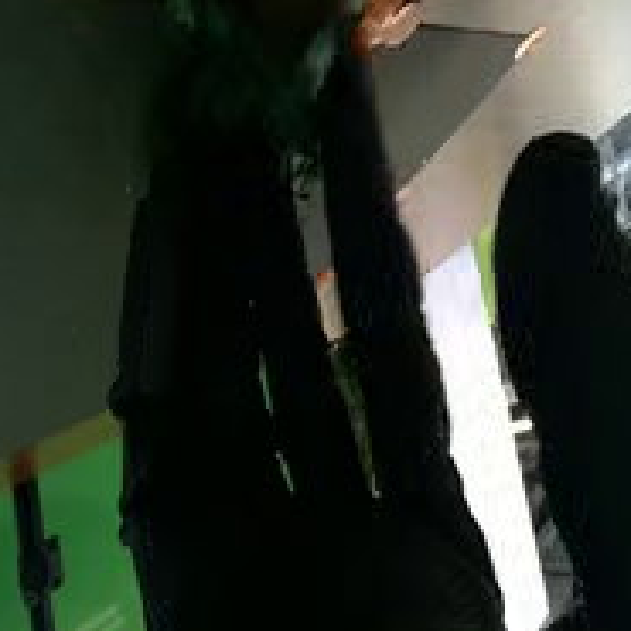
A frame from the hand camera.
1. Say the depth of pixel (49, 567). Report lengths in inches. Number only.
16.0
2. Which is the closer of the two, pixel (25, 520) or pixel (138, 162)?
pixel (138, 162)
3. What depth does the camera see pixel (192, 97) at, in inches? Number only.
4.2
4. Find the distance between pixel (162, 121) and the camera. Report lengths in inches. Number only.
4.1
